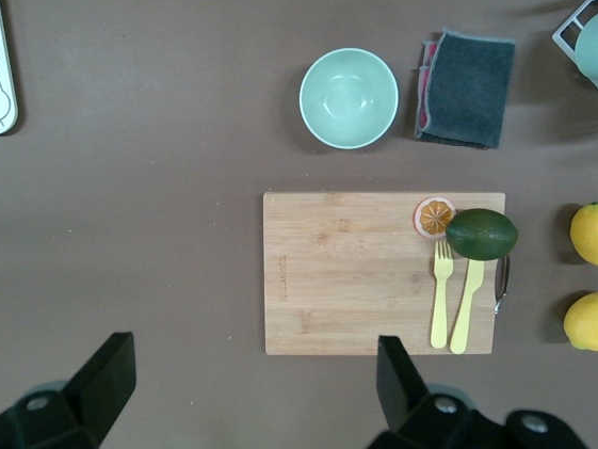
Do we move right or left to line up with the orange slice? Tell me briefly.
Should be right.
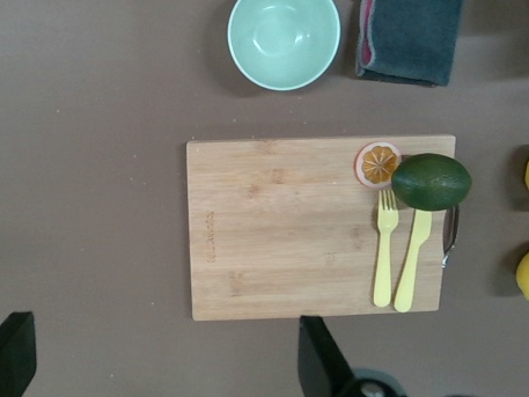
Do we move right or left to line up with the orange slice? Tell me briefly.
Should be right.
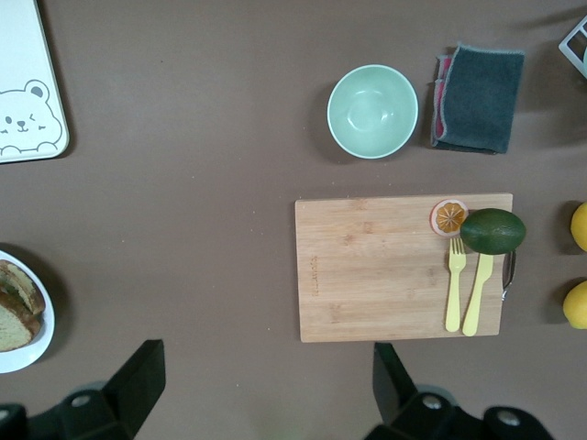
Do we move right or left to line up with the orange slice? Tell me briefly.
Should be right.
